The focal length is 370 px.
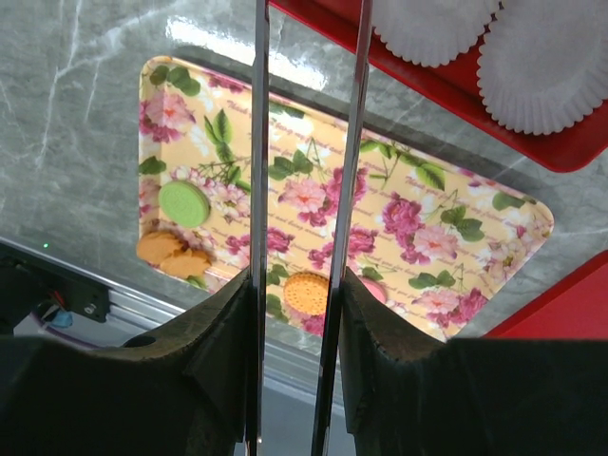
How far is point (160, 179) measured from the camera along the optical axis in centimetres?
31.5

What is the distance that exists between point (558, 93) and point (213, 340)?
0.732ft

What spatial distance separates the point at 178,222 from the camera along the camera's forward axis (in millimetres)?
331

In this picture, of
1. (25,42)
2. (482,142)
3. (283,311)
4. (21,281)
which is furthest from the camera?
(21,281)

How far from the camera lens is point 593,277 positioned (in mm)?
267

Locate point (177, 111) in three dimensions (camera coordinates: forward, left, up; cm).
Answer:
(27.4, 9.9, 8.4)

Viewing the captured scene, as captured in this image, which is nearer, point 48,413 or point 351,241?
point 48,413

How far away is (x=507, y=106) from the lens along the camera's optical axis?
0.20 m

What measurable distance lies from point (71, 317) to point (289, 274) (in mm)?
349

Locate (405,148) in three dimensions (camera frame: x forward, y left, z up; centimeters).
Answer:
(23.7, -6.0, 4.9)

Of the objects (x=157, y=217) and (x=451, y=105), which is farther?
(x=157, y=217)

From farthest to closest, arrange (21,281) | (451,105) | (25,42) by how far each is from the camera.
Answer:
(21,281), (25,42), (451,105)

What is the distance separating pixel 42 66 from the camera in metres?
0.28

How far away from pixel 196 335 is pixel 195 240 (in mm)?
284

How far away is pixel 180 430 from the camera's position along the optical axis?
6.3 cm

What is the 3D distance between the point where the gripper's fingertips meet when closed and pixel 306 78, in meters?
0.15

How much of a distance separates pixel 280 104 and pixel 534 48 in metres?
0.15

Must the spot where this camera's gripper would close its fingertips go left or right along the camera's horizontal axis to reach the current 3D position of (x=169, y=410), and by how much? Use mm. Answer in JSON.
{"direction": "left", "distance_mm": 17}

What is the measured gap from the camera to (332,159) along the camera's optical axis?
26.6 cm

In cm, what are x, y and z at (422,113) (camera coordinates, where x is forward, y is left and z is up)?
(23.7, -7.1, 7.1)

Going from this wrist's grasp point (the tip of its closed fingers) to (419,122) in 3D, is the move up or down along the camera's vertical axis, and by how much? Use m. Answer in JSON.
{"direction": "up", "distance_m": 0.085}

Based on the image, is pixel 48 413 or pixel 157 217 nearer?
pixel 48 413

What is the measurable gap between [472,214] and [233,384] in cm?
22.5

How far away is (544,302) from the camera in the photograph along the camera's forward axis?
0.29m

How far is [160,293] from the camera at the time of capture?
1.387 feet

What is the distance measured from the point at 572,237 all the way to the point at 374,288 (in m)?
0.15

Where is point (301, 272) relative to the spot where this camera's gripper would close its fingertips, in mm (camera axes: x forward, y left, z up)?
(188, 3, -23)
